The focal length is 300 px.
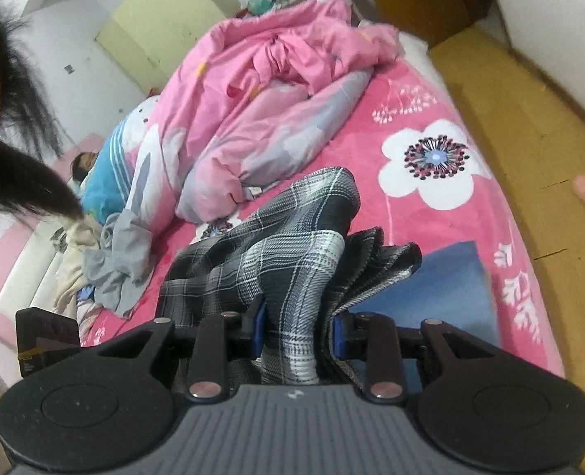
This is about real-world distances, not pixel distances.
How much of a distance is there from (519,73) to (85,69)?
293.0cm

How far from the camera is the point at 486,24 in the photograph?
1504mm

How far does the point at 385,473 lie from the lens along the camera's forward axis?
0.117 feet

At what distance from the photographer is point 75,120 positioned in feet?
5.37

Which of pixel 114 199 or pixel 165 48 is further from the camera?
pixel 165 48

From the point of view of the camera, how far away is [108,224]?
1.06 metres

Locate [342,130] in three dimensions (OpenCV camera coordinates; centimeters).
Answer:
(12.9, -27.7, 74.8)

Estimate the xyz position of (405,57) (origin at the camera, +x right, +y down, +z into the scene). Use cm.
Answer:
(37.2, -59.2, 83.5)

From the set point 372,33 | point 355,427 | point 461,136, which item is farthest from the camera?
point 372,33

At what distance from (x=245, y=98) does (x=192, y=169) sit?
26.5cm

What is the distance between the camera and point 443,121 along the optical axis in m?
0.56

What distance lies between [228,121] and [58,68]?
1.92 m

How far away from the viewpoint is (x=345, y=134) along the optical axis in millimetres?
730

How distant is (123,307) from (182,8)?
2.01 meters

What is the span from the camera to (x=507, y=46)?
120.2cm

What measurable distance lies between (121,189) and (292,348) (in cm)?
123.2

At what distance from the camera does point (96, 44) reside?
5.909 feet

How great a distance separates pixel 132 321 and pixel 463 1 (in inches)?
109.38

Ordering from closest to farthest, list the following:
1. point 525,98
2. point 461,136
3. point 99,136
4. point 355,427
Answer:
point 355,427 < point 461,136 < point 525,98 < point 99,136

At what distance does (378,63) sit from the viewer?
82.2cm

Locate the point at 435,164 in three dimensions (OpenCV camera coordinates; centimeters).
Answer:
(25.8, -13.1, 49.8)

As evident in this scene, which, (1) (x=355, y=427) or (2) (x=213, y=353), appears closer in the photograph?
(1) (x=355, y=427)

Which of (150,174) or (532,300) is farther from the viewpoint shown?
(150,174)
